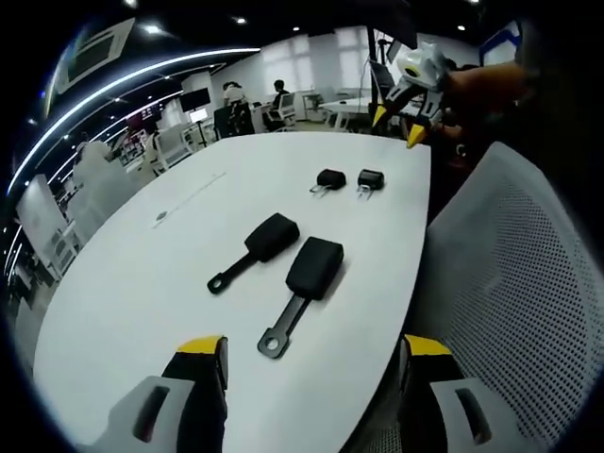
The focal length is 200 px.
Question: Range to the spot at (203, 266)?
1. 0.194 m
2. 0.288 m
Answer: 2.

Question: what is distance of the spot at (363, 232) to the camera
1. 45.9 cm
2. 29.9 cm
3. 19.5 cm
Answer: 2.

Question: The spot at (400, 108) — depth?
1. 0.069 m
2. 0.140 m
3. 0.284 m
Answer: 3.

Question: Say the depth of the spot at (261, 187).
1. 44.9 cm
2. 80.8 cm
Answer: 1.

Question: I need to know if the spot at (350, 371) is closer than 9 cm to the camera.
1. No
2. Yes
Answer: 1.

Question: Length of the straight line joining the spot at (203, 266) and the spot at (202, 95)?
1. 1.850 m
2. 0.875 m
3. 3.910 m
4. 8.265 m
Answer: 3.

